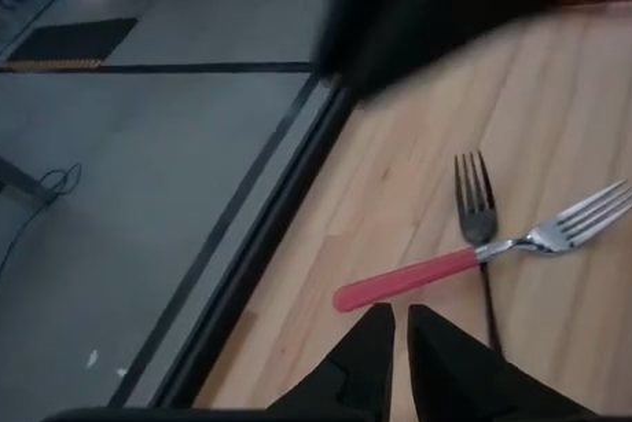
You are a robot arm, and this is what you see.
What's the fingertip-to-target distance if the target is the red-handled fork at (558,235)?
Around 20.6cm

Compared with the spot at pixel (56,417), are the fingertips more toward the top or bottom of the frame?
Top

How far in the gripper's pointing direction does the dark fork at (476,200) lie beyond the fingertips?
Around 21.3cm

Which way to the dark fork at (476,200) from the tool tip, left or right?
Right

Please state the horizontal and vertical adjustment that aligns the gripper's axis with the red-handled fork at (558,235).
Right 11.0cm, then down 3.1cm

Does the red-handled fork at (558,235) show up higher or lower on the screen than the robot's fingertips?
Higher

